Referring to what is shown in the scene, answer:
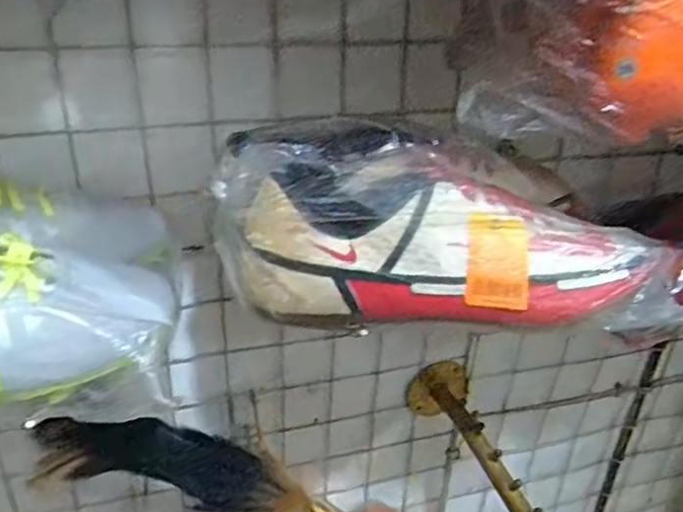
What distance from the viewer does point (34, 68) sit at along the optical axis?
1.396ft

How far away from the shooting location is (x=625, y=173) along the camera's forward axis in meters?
0.580

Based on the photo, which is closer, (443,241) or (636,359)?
(443,241)

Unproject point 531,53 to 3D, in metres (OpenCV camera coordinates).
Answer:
(0.112, -0.118, 0.387)

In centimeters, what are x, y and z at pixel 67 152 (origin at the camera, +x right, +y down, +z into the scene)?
(-19.0, -7.1, 45.0)

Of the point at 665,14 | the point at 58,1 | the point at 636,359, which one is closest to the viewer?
the point at 665,14

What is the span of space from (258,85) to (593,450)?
2.047ft

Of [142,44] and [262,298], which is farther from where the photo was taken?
[142,44]

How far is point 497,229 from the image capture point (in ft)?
1.240

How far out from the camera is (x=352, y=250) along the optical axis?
0.353 metres

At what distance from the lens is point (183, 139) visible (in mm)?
473

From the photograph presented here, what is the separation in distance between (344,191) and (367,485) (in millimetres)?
464

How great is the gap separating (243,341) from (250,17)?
267 millimetres

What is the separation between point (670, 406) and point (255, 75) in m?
0.662

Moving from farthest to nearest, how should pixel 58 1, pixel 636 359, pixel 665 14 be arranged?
pixel 636 359, pixel 58 1, pixel 665 14

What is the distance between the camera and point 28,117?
1.430ft

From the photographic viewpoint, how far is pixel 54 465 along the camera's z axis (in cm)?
41.2

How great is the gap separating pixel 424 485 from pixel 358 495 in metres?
0.089

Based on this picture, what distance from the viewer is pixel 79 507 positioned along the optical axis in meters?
0.595

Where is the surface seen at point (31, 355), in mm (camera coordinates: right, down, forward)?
(-157, 51, 322)

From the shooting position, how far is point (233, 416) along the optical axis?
1.949 ft

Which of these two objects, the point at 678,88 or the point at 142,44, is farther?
the point at 142,44

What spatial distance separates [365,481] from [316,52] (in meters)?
0.457
